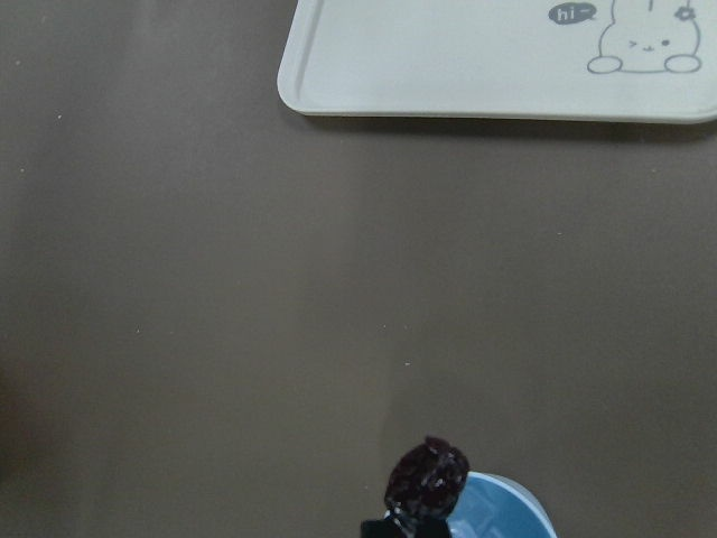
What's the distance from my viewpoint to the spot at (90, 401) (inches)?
15.8in
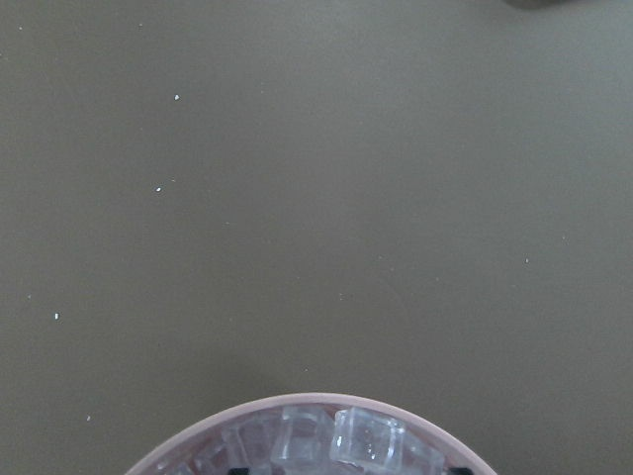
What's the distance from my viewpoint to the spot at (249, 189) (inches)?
11.6in
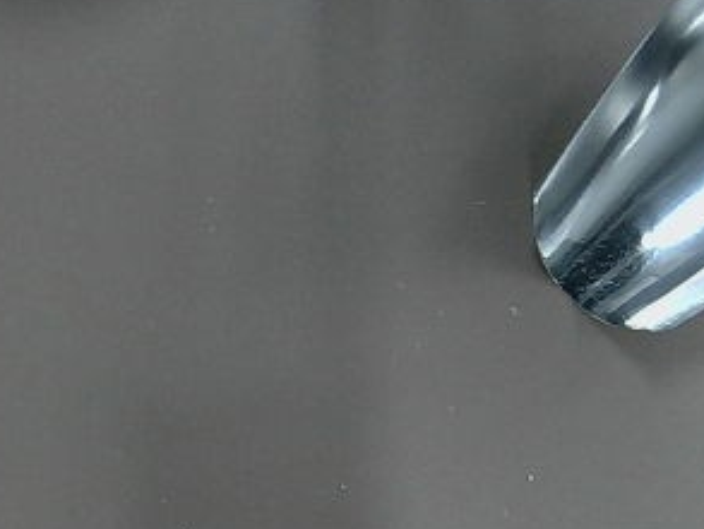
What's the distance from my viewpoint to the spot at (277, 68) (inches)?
17.7in
